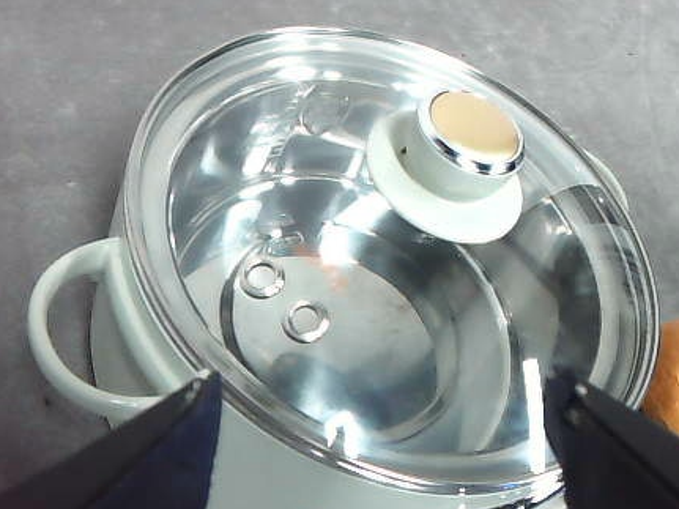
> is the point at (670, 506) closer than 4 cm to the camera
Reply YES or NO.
NO
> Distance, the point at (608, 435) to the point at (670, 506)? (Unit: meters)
Best guess: 0.016 m.
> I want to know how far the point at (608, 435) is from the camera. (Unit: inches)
The point at (608, 435) sits about 3.9 in away.
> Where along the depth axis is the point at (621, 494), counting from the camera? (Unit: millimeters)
Looks like 98 mm.
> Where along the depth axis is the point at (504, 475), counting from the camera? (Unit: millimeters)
Around 258 mm.
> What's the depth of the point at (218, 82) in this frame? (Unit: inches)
12.8 in.
